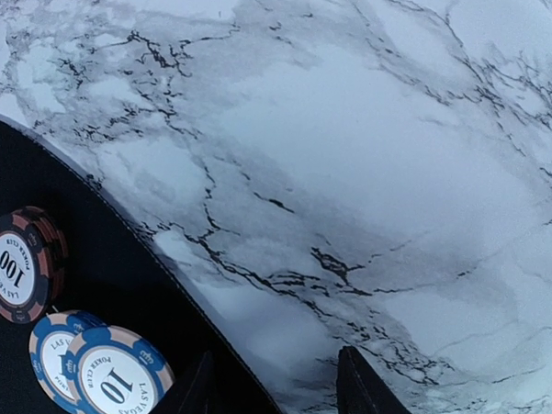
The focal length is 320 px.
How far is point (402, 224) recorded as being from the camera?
100mm

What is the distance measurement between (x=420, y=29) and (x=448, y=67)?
19mm

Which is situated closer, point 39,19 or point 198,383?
point 198,383

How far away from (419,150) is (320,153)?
0.04m

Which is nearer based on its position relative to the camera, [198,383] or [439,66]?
[198,383]

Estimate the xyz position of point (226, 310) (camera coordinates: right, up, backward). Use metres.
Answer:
(-0.016, -0.034, -0.098)

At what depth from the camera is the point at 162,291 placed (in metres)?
0.10

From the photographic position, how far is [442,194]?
0.10 m

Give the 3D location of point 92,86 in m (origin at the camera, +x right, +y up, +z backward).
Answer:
(-0.073, 0.048, -0.105)

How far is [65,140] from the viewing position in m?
0.10

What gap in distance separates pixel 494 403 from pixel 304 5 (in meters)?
0.18

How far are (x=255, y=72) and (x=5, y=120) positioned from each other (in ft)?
0.39

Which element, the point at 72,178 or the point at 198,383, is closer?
the point at 198,383

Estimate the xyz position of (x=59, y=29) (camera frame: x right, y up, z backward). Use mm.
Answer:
(-102, 83, -108)

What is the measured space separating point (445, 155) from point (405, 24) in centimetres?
5.6

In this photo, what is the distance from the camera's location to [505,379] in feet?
0.31

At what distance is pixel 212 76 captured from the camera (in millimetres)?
104

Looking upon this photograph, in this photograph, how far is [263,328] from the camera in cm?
9.8

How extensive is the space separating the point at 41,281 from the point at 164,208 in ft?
0.17

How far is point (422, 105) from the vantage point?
103mm

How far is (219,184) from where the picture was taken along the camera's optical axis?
101 mm
